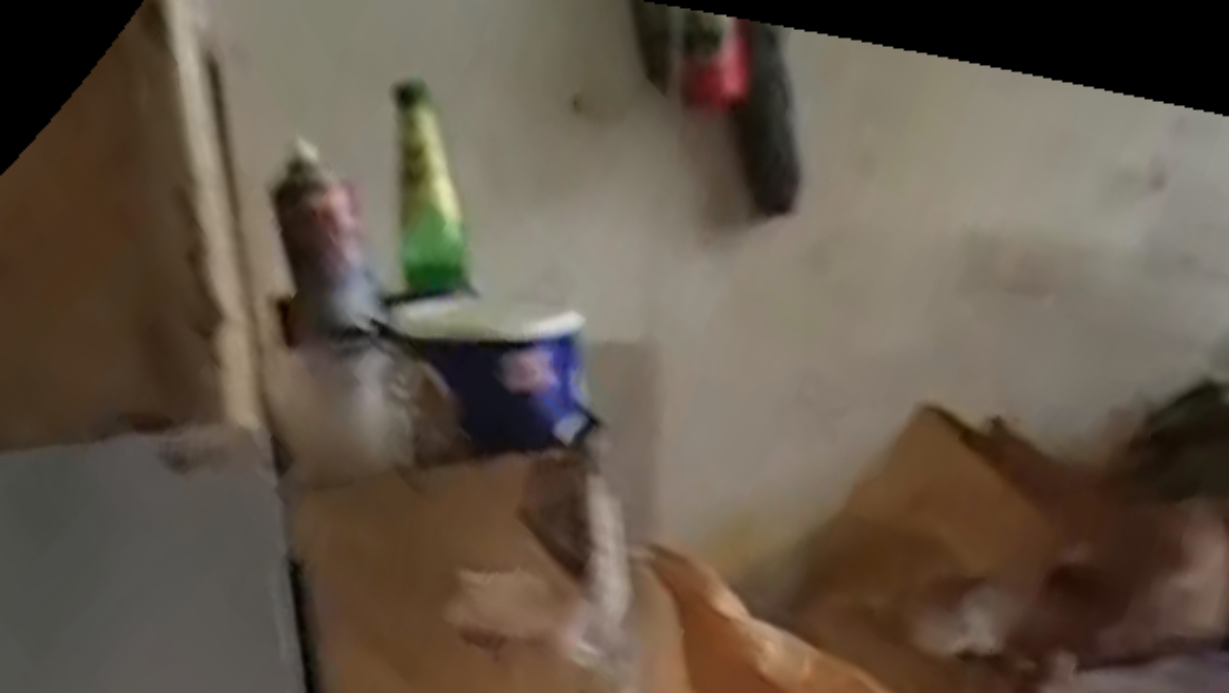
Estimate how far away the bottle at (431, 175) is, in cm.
96.9
